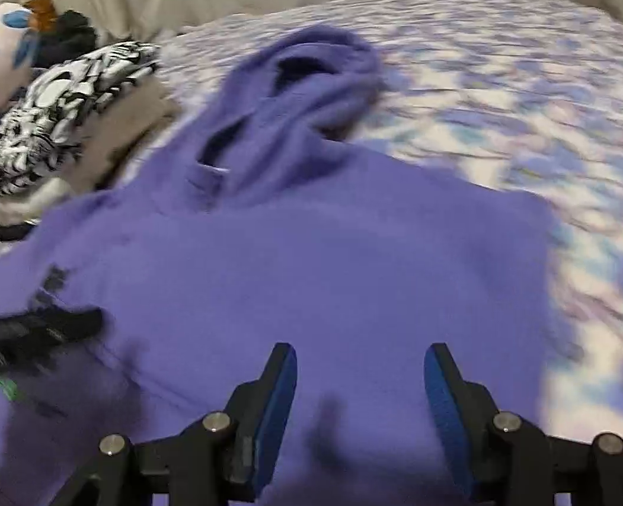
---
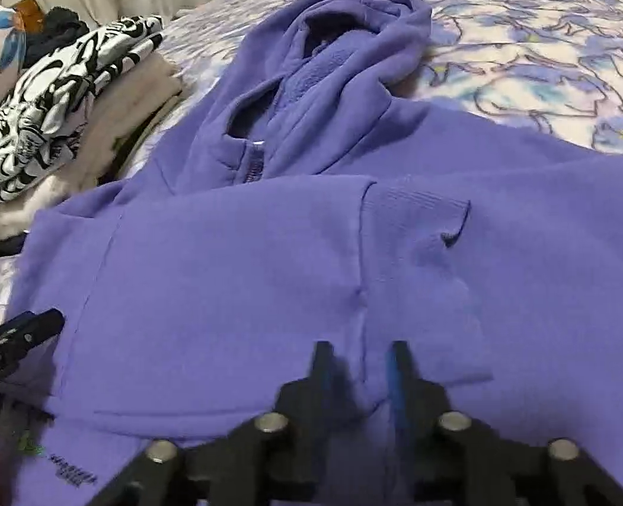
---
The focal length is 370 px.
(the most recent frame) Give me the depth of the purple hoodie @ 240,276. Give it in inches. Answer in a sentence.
The purple hoodie @ 240,276 appears at a camera distance of 7 inches.

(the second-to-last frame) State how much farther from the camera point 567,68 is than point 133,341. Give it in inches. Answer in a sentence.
From the camera, point 567,68 is more distant than point 133,341 by 5 inches.

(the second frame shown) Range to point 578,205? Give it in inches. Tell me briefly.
The z-distance from the camera to point 578,205 is 6 inches.

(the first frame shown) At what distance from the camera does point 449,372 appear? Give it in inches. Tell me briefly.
In camera coordinates, point 449,372 has a depth of 4 inches.

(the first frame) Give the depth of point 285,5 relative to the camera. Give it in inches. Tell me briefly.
Looking through the camera, point 285,5 is about 42 inches away.

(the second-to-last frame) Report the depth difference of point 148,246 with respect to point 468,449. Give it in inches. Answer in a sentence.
The depth offset of point 148,246 relative to point 468,449 is 9 inches.

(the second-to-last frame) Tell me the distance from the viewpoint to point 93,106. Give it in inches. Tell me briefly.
Point 93,106 is at a depth of 15 inches.

